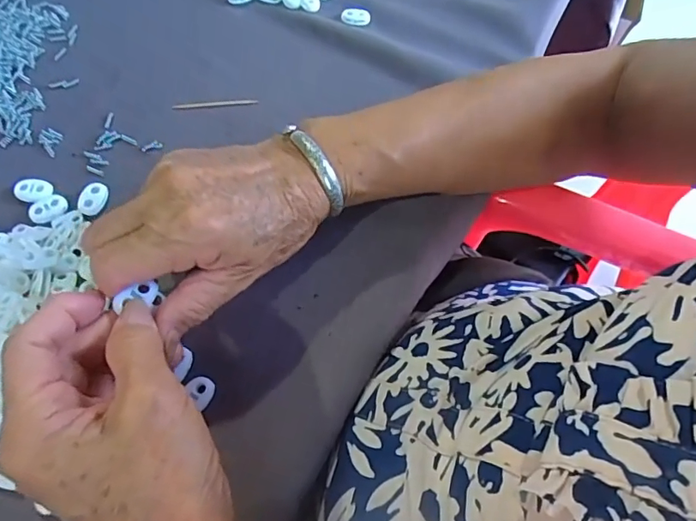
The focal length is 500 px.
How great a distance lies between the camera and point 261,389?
27.3cm

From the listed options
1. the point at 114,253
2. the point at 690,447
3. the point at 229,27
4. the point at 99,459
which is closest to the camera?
the point at 690,447

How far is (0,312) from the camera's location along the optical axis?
26.4 centimetres

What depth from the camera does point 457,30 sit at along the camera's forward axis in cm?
40.7

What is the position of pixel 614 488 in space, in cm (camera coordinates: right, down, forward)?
(8.4, 7.2, 15.7)

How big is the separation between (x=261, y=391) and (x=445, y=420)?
99mm

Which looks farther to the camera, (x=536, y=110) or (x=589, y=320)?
(x=536, y=110)

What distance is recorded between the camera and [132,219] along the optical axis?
0.23 metres

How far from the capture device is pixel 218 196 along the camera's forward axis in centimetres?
23.0

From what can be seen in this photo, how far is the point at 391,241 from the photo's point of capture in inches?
11.95

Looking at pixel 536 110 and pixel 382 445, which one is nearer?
pixel 382 445

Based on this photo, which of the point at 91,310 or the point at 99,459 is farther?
the point at 91,310

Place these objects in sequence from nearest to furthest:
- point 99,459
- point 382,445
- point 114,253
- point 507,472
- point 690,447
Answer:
point 690,447 → point 99,459 → point 507,472 → point 114,253 → point 382,445

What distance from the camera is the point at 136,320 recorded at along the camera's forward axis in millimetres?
227

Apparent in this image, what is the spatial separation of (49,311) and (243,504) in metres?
0.13

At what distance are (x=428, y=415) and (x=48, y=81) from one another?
348mm

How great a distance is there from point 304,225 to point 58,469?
0.487 feet

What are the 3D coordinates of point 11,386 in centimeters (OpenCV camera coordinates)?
(-12.7, 4.8, 18.9)

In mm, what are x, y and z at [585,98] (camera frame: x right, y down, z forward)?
(139, -95, 291)

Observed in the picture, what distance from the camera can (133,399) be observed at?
0.19 metres

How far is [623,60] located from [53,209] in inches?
14.26

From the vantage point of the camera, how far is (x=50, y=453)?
17.8 cm
